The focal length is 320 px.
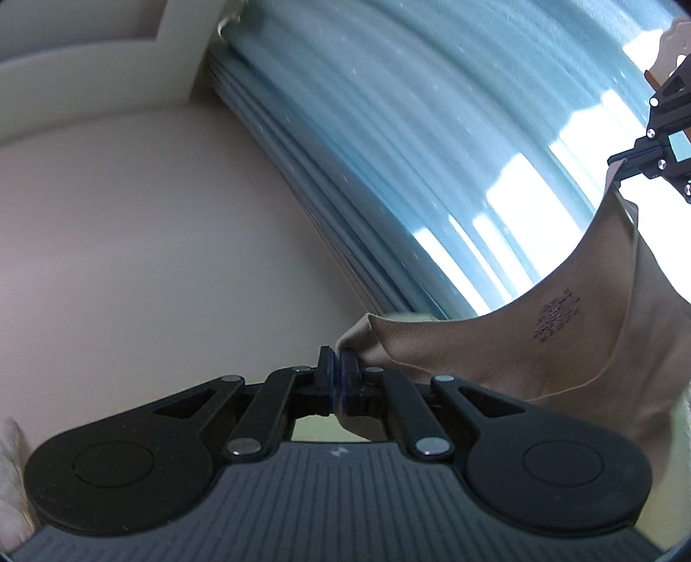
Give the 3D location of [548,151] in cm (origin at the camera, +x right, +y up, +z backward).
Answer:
(56.5, 35.8, -70.5)

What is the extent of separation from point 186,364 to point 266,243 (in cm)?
54.3

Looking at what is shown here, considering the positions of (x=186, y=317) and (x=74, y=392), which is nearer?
(x=74, y=392)

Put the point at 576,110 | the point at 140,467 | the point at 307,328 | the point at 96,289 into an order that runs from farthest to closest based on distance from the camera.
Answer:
the point at 307,328
the point at 96,289
the point at 576,110
the point at 140,467

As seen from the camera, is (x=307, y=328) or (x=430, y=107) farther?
(x=307, y=328)

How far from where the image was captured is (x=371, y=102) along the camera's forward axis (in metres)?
0.916

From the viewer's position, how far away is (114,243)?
2.911 feet

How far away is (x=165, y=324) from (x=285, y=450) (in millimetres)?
970

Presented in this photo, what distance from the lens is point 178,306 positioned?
921 millimetres

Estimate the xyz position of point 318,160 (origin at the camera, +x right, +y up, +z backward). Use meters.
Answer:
(-0.085, 0.429, -1.088)

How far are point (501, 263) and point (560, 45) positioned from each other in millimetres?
703

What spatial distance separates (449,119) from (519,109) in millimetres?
214

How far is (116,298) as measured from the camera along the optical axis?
0.822 m

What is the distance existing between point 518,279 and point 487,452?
985mm

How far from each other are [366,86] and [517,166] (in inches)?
20.62

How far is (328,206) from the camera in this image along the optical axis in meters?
1.144

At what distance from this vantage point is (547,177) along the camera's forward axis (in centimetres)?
73.0

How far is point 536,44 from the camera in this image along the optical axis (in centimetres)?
58.8

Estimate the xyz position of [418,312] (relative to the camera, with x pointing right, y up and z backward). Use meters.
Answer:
(0.262, -0.102, -1.091)

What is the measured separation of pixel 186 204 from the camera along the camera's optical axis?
3.611 ft

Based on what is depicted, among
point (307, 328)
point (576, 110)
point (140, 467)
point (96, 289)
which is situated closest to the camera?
point (140, 467)

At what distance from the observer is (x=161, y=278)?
3.050 feet

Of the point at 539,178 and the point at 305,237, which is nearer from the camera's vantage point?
the point at 539,178
